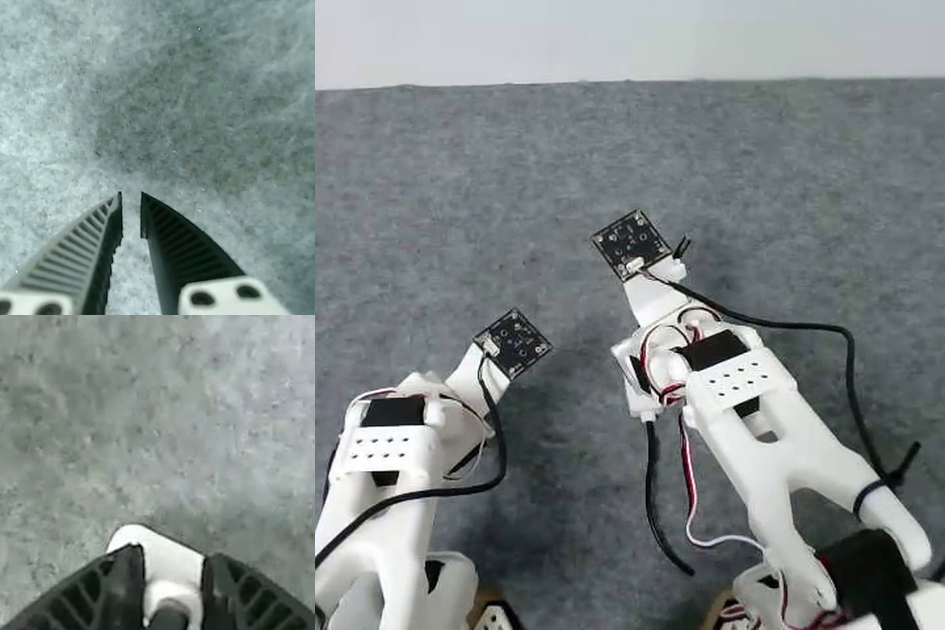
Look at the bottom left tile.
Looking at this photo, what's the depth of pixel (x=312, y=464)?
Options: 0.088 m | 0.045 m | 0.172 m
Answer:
0.172 m
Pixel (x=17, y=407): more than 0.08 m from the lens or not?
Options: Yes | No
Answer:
Yes
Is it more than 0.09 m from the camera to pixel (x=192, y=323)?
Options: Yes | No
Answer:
Yes
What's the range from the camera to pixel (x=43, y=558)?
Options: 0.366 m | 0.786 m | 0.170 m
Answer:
0.170 m
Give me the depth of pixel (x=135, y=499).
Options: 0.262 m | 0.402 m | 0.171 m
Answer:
0.171 m
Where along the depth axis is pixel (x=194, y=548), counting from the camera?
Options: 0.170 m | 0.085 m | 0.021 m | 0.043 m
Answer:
0.170 m
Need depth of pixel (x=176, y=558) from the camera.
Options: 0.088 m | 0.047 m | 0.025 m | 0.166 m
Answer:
0.166 m
